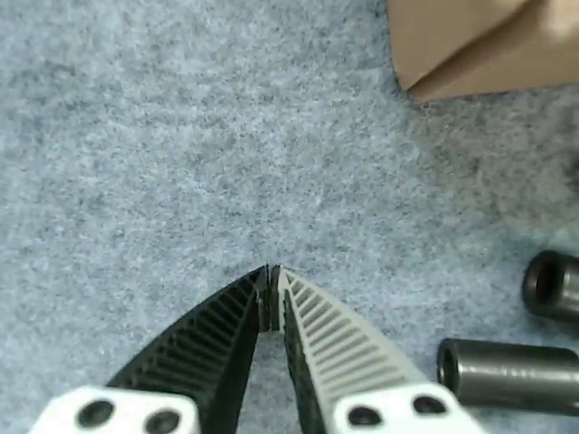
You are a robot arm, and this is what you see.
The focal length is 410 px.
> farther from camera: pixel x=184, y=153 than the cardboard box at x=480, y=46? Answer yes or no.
yes
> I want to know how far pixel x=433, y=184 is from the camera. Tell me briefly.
About 0.117 metres.
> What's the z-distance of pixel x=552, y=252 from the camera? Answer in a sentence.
It's 0.112 metres away.
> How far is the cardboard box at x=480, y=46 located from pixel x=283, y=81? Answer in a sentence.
I get 0.061 metres.
